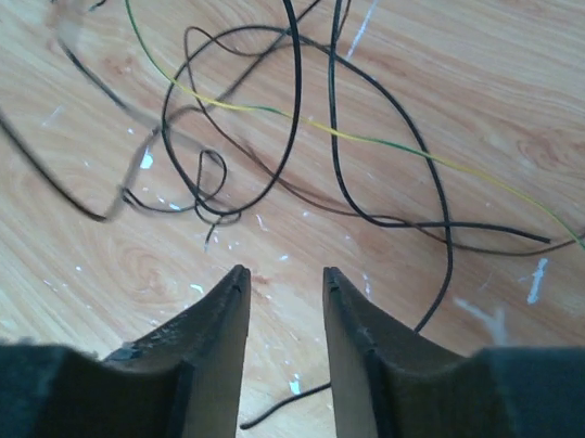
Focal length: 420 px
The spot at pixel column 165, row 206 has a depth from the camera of 28 cm.
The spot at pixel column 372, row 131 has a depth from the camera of 26 cm.
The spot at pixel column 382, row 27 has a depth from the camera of 28 cm.
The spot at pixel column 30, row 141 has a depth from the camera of 32 cm.
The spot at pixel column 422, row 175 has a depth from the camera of 25 cm.
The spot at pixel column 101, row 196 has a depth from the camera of 29 cm.
